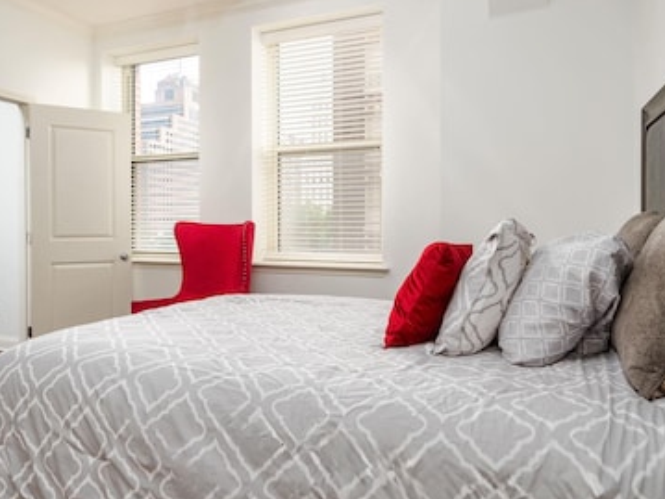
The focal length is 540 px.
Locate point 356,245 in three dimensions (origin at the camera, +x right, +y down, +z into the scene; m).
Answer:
(0.16, -0.03, 3.84)

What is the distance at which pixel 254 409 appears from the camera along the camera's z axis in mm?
1214

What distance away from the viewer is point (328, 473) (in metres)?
1.12

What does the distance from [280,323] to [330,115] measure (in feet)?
7.40

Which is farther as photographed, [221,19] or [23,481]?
[221,19]

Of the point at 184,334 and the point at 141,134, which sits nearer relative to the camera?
the point at 184,334

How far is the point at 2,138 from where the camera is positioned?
459cm

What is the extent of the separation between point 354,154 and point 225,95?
1.13m

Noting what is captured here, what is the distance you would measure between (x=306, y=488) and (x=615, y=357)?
85 cm

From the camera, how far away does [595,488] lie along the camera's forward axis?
3.06ft

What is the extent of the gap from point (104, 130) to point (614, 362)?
4077 mm

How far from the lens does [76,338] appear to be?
1565 millimetres

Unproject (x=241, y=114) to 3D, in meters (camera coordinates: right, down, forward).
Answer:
(-0.69, -1.03, 4.01)

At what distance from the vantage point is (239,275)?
12.5ft

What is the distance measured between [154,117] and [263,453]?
402 centimetres

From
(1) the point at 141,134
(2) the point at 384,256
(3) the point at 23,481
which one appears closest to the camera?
(3) the point at 23,481

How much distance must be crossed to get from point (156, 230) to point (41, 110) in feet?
4.28

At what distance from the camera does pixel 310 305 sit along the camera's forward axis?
8.14ft

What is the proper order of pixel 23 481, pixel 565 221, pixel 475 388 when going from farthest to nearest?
pixel 565 221, pixel 23 481, pixel 475 388

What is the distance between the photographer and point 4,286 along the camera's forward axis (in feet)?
15.3

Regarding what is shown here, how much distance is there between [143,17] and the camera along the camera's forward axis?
4.27 m

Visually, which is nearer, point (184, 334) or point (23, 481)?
point (23, 481)

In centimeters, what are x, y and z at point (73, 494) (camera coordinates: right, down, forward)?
(-65, 61, 134)
